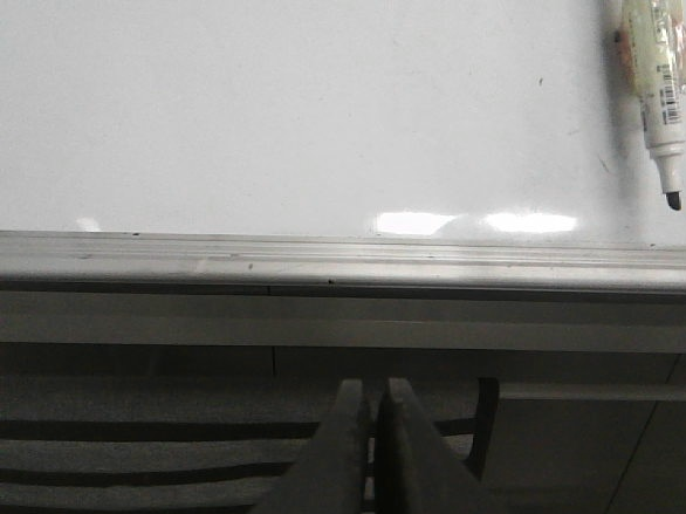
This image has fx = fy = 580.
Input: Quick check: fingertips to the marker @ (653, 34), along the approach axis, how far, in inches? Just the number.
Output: 5.6
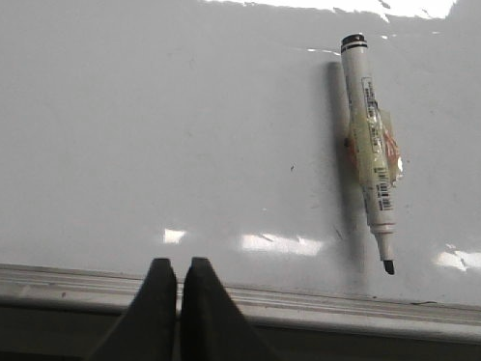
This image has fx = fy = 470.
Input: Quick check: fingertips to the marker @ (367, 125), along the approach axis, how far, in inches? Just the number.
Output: 6.1
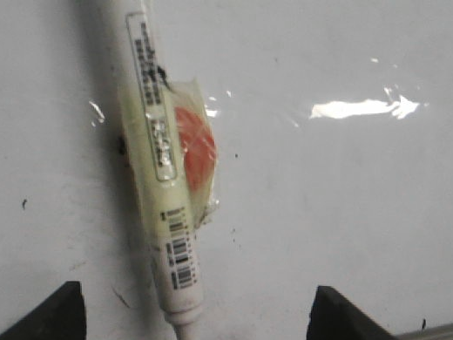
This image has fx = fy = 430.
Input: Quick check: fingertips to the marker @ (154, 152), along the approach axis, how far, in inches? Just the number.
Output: 0.7
